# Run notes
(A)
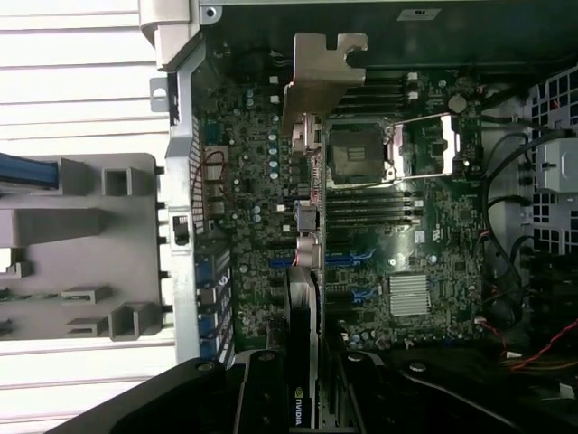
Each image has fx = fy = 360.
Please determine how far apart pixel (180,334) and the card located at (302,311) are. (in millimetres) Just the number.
140
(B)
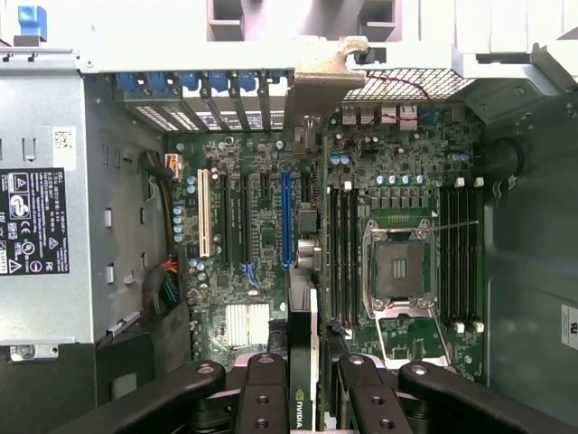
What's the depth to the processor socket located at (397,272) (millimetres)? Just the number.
370
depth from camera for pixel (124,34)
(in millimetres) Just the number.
374
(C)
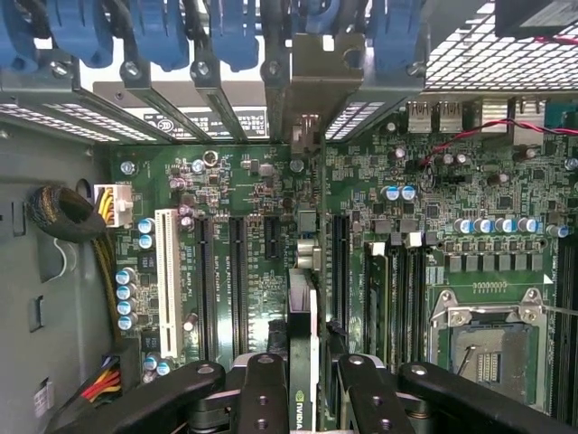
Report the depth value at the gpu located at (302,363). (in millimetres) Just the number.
128
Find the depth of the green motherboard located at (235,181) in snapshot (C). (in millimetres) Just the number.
215
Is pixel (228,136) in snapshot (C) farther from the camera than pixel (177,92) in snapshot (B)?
no
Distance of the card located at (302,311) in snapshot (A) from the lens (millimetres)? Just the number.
136
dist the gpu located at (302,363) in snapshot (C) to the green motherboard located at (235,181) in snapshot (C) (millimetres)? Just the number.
121
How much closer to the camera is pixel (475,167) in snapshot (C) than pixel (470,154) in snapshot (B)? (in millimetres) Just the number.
153
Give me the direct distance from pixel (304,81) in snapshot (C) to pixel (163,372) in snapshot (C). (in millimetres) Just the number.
190
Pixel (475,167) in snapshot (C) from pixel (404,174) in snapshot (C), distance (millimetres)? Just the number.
45
